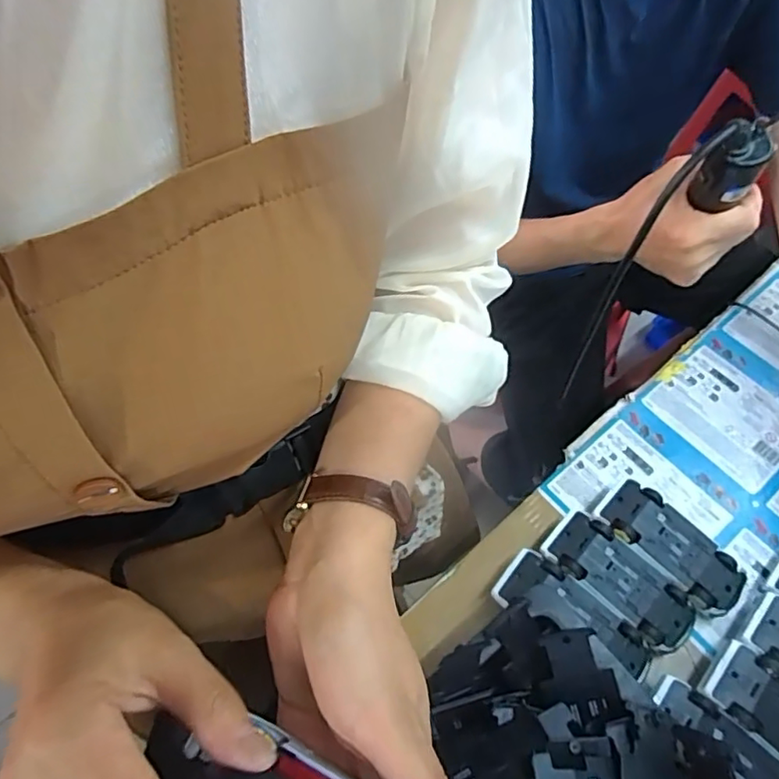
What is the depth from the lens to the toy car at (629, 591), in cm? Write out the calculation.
Edges: (565, 522), (685, 637)
Physical size parallel to the image plane ≈ 14.3 cm
Size in the image = √((685 − 565)² + (637 − 522)²) = 166 px
Focal length ≈ 580 px
Distance from the camera = focal length × physical size / size in the image = 580 × 14.3 / 166 = 50.0 cm
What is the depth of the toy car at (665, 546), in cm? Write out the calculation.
Edges: (617, 490), (736, 603)
Physical size parallel to the image plane ≈ 14.4 cm
Size in the image = √((736 − 617)² + (603 − 490)²) = 164 px
Distance from the camera = focal length × physical size / size in the image = 580 × 14.4 / 164 = 50.9 cm
